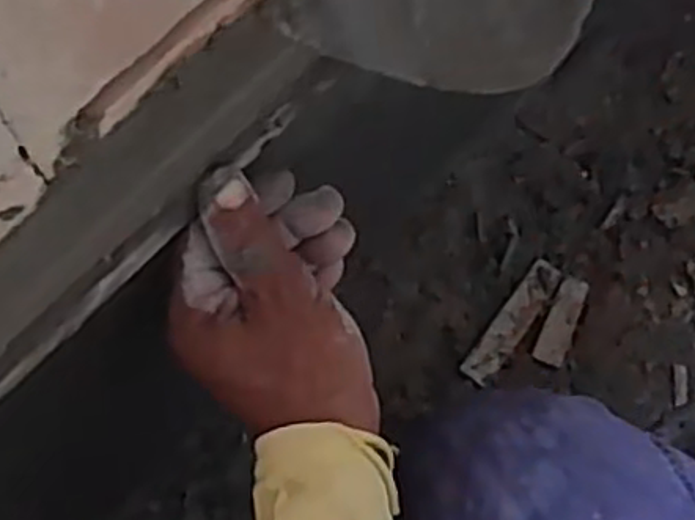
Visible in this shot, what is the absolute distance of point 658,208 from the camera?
2.624 ft

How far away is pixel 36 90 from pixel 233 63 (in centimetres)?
9.2

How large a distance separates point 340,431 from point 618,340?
0.452 meters

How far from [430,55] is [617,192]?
1.525ft

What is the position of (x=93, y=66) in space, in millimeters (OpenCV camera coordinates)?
(-86, -65, 331)

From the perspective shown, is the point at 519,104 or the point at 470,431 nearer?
the point at 470,431

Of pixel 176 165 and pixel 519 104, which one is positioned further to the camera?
pixel 519 104

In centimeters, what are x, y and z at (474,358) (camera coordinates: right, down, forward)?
(9.9, 7.8, 75.5)

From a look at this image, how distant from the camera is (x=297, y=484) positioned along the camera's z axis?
1.234 feet

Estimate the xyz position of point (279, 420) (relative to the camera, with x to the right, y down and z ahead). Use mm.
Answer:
(-27, 64, 380)

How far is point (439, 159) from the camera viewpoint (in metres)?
0.797

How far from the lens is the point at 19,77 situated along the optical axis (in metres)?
0.302

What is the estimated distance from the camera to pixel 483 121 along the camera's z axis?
2.661ft

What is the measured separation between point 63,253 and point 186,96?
0.250ft

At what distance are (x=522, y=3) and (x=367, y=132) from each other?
398 mm

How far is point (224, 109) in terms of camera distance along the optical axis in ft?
1.248

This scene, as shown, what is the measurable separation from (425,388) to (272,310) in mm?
382

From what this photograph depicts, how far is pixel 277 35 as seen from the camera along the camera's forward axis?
39.0 centimetres

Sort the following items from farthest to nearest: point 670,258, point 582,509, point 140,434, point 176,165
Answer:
point 670,258, point 140,434, point 582,509, point 176,165

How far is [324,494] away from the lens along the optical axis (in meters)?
0.368

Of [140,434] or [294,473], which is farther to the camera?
[140,434]

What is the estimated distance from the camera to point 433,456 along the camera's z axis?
44.1 centimetres

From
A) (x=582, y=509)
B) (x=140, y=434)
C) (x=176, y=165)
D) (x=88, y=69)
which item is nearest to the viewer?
(x=88, y=69)
